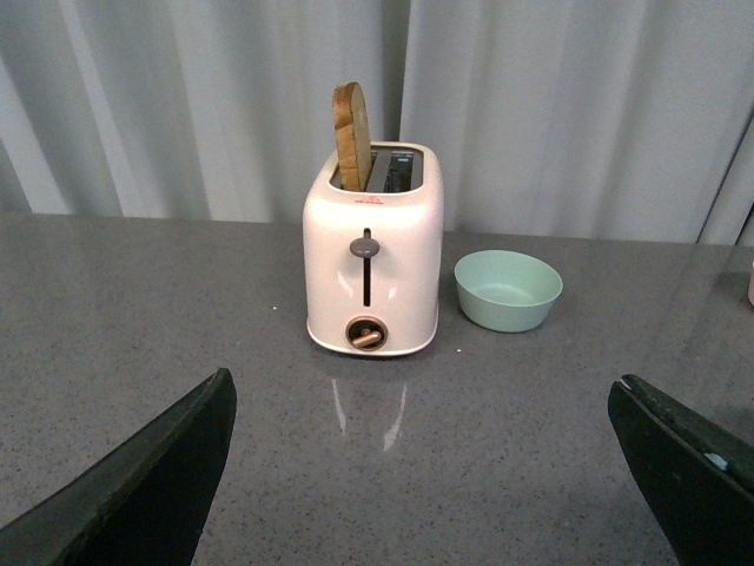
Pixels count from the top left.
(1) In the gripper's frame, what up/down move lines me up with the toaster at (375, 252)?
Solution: down: 9.4 cm
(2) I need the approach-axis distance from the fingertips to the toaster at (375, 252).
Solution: 26.5 cm
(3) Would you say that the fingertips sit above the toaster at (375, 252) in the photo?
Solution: no
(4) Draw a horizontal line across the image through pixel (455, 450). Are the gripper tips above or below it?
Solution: above
